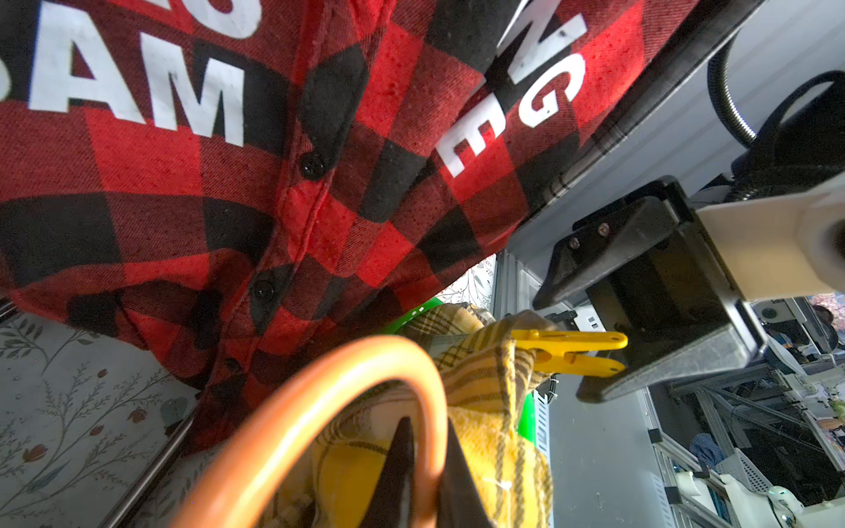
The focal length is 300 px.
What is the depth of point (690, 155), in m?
0.585
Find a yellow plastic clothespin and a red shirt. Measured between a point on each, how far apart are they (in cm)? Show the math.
Yellow plastic clothespin: at (561, 347), depth ≈ 14.4 cm
Red shirt: at (268, 166), depth ≈ 15.8 cm
Difference in the image plane ≈ 17.3 cm
Depth difference = 15.8 - 14.4 = 1.4 cm
Straight-line distance = √(difference in the image plane² + depth difference²) = √(17.3² + 1.4²) = 17.4 cm
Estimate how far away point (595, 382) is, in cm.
14.6
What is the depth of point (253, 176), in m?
0.161
